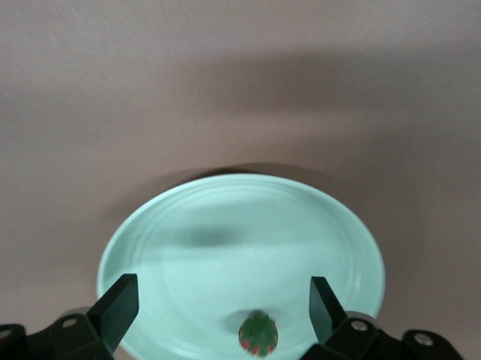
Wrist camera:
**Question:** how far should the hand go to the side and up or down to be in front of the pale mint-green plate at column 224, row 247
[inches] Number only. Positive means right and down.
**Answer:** -0.1, -0.4

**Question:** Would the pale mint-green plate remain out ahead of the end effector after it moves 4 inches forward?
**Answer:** No

